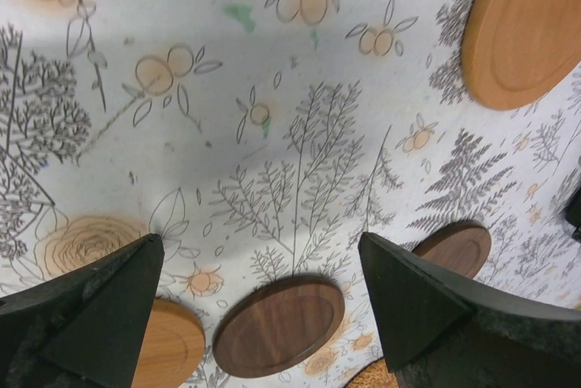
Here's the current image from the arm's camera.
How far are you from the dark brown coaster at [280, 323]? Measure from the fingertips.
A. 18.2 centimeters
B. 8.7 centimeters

B

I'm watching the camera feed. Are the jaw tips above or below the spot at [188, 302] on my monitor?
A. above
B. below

A

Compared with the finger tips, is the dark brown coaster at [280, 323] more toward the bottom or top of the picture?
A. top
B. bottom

B

